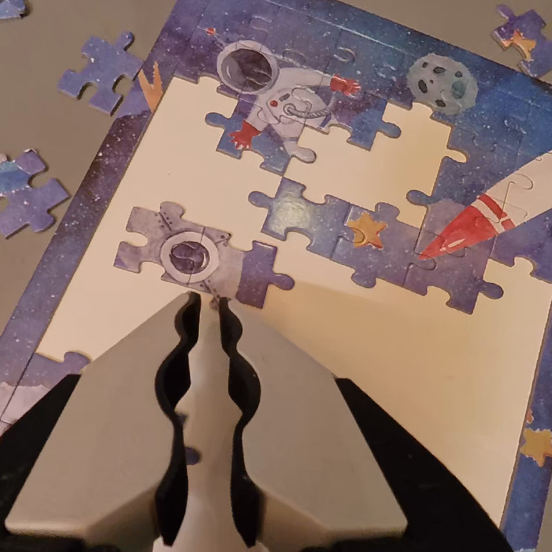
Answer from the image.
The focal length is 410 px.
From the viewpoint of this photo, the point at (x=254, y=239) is 17.5 cm away.
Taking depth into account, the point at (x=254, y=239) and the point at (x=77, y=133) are 8.9 cm apart.
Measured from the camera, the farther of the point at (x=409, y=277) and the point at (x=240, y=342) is the point at (x=409, y=277).
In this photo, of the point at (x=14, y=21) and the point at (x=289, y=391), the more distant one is the point at (x=14, y=21).
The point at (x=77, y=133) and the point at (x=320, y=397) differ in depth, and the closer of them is the point at (x=320, y=397).
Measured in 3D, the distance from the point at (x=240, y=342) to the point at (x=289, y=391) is 2.2 cm.
